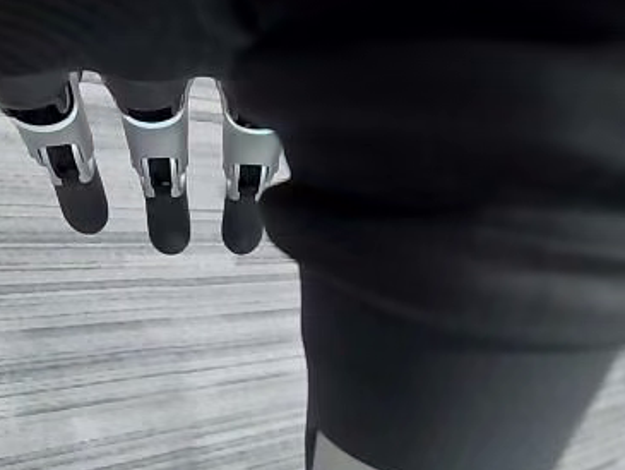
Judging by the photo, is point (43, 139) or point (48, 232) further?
point (48, 232)

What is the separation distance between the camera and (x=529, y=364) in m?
0.060

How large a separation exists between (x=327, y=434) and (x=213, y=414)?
1.980ft

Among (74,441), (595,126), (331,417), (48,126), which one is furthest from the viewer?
(74,441)

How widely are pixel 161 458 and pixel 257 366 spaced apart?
0.584 feet

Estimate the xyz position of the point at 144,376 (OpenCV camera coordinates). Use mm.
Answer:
(-204, 170, 594)

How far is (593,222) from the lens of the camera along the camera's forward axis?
53 millimetres

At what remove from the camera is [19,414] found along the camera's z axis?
1.656 ft

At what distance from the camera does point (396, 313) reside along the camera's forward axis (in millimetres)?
63

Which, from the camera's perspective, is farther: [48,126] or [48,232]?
[48,232]

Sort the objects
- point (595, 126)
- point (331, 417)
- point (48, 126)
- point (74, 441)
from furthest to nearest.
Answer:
point (74, 441) → point (48, 126) → point (331, 417) → point (595, 126)

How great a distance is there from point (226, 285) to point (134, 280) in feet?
0.425

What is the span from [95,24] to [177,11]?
13mm

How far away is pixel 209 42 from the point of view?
2.67 inches

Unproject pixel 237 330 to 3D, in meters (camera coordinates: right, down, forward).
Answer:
(-0.104, 0.130, 0.689)

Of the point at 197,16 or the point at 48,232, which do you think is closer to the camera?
the point at 197,16

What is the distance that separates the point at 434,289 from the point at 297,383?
0.692 m

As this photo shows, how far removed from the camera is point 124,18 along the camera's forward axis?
69 mm

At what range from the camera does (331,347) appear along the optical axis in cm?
7.1

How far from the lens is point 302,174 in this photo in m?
0.068

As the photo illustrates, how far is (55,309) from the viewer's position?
56.0 centimetres

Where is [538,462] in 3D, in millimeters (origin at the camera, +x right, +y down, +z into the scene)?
(31, 31, 71)
